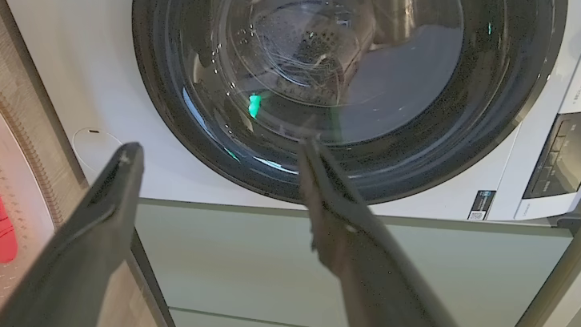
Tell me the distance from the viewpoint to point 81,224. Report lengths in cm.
7.7 cm

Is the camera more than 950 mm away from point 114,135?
No

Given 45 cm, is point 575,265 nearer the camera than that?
No

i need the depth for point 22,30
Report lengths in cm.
50.3 cm

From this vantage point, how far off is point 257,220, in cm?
73.6 cm

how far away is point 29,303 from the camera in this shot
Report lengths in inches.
2.5 in

